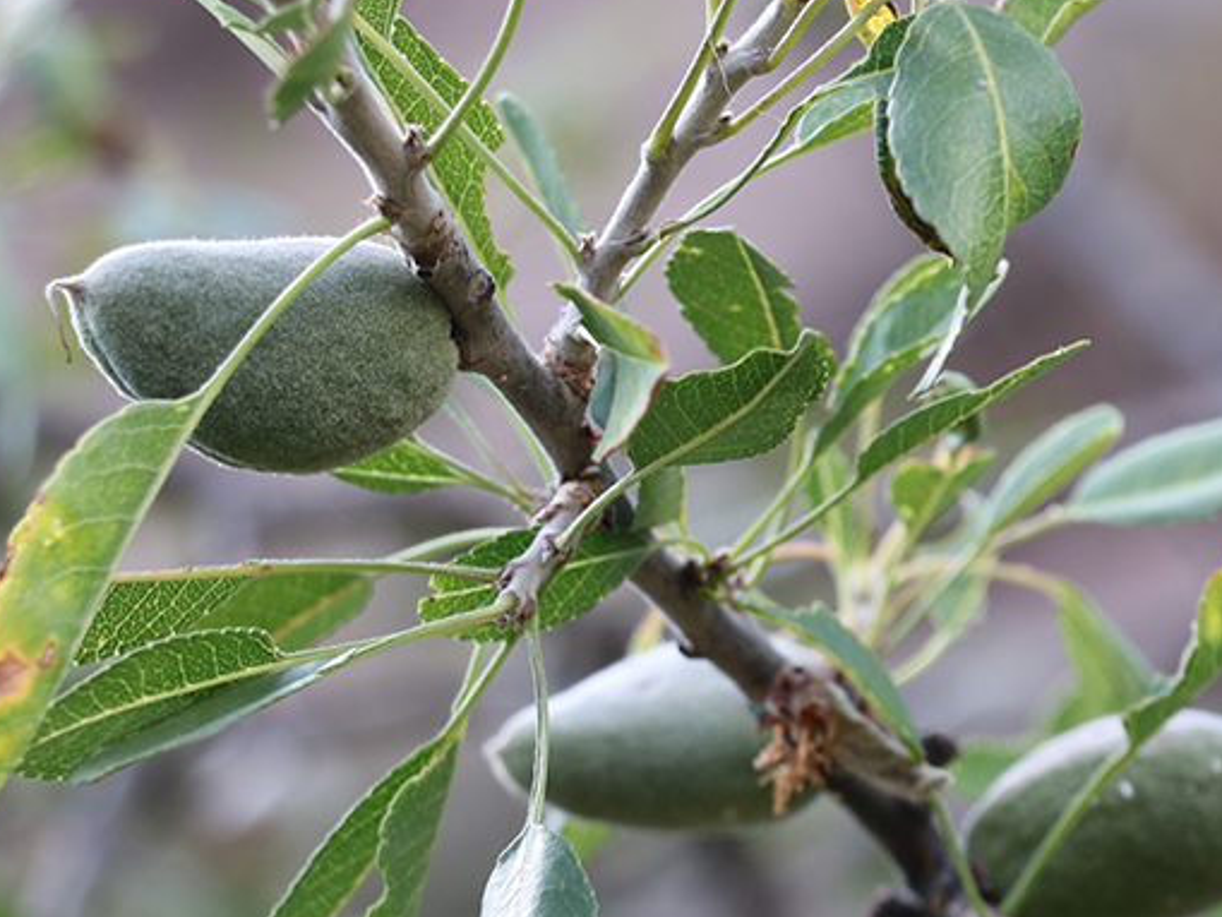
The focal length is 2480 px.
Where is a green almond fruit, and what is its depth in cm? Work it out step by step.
Location: (301, 358)
Opposite edges: (51, 294), (457, 382)
Size in the image = √((457 - 51)² + (382 - 294)²) = 415 px
Real size ≈ 3.6 cm
Distance from the camera = focal length × real size / size in the image = 2480 × 3.6 / 415 = 21.5 cm
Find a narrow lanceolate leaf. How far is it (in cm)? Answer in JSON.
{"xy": [54, 591], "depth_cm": 20.1}
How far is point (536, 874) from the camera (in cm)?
22.6
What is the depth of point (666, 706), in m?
0.256
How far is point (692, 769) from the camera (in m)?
0.255
